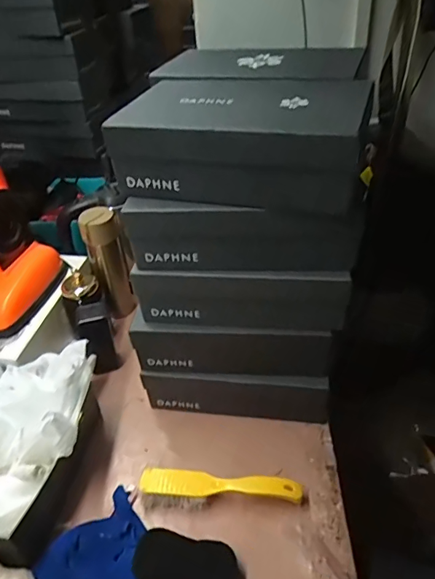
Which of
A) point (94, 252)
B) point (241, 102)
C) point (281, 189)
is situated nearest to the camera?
point (281, 189)

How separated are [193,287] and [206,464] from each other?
0.288 metres

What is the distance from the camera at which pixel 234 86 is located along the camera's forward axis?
1.989 ft

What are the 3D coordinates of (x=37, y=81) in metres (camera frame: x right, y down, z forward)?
(-0.413, -0.477, 1.064)

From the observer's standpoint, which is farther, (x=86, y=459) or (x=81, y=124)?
(x=81, y=124)

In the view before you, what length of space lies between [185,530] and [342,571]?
0.212 m

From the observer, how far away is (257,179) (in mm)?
525

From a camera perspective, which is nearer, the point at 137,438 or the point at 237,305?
the point at 237,305

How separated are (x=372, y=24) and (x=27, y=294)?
2.344 ft

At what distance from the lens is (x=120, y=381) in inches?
34.57

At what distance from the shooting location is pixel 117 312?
99.0 cm

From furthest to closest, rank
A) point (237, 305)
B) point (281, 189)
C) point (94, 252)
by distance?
1. point (94, 252)
2. point (237, 305)
3. point (281, 189)

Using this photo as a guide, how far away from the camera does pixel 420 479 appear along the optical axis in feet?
3.217

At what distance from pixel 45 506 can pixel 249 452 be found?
312mm

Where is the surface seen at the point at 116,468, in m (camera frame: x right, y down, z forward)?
(-0.159, 0.284, 0.732)

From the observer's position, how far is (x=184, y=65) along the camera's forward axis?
0.660m

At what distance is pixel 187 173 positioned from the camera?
555 millimetres

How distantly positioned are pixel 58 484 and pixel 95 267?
406mm

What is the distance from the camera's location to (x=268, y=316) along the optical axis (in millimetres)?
646

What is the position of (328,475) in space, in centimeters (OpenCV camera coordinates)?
(16.5, 27.6, 68.8)

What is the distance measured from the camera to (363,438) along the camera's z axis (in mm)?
1095

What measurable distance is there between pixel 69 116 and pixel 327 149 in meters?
0.819

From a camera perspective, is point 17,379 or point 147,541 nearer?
point 147,541
